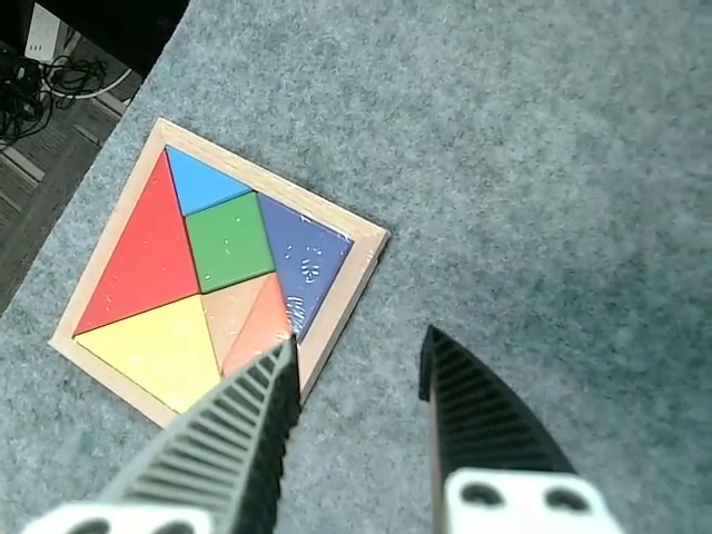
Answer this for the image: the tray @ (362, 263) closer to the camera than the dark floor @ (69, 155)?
Yes

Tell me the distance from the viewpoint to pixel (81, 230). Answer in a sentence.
I'd estimate 9.3 inches.

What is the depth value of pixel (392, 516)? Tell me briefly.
7.8 inches from the camera.

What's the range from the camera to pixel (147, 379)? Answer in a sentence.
It's 8.6 inches away.

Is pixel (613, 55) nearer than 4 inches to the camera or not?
No

